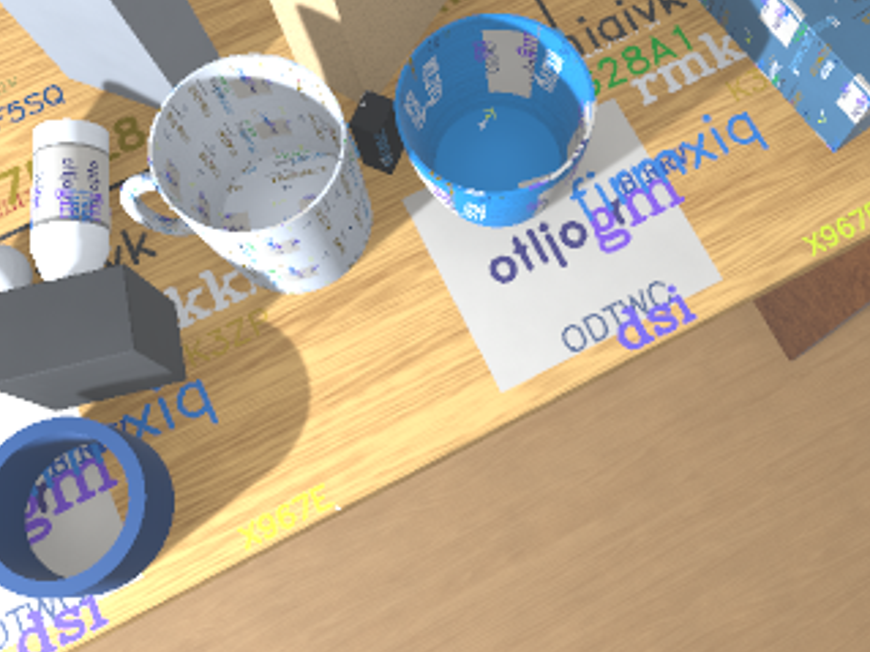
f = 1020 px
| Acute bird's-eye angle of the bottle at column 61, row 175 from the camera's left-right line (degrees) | 84 |
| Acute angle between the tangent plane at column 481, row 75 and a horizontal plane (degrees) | 80 |
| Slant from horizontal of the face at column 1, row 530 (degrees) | 90 |
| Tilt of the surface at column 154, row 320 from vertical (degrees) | 0 |
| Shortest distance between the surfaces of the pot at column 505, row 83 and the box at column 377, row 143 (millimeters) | 7 |
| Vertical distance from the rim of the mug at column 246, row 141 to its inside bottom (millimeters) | 117 |
